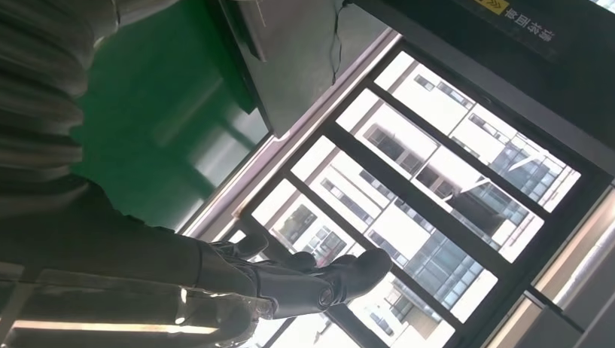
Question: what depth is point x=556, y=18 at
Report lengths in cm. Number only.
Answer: 38.2

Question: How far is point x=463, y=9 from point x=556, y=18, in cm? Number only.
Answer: 10.3

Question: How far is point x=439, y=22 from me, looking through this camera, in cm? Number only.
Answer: 41.4

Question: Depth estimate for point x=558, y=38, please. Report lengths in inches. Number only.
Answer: 14.9

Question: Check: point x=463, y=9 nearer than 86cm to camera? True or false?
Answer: True

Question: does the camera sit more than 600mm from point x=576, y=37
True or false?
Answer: False

